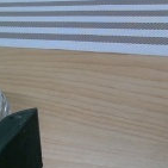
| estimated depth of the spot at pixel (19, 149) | 8.0 centimeters |
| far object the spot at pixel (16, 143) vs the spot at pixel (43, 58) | the spot at pixel (43, 58) |
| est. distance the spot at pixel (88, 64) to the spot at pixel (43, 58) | 5.3 centimeters |
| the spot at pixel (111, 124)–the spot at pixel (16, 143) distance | 12.1 centimeters |
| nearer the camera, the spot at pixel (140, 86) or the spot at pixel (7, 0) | the spot at pixel (140, 86) |
